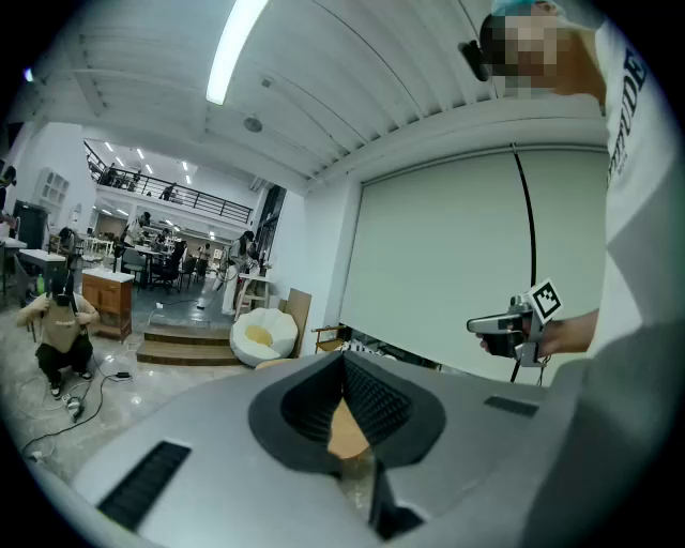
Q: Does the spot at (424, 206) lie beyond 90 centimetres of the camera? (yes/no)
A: yes
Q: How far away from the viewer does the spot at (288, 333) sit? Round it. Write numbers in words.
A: two hundred one centimetres
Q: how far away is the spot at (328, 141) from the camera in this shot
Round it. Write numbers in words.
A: one hundred seventy-two centimetres
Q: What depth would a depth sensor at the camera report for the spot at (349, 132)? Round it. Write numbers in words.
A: one hundred fifty-two centimetres
